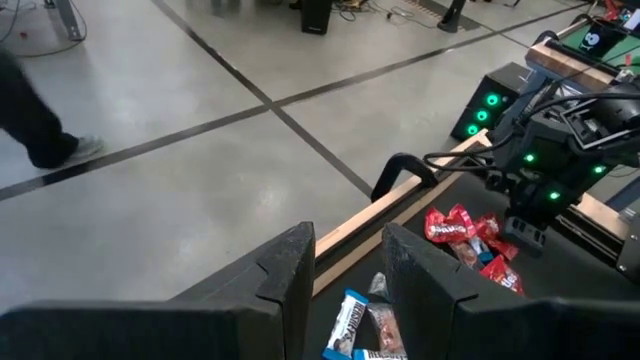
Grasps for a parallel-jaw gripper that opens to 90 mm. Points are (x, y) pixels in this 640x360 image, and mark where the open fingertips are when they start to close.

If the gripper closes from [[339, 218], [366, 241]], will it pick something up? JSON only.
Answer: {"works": true}

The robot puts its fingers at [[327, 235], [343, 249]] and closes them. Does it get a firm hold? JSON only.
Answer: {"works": true}

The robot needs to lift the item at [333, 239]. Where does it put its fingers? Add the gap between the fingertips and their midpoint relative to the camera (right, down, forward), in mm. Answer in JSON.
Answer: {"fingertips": [[349, 217], [367, 233]], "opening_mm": 40, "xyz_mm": [58, 68, 519]}

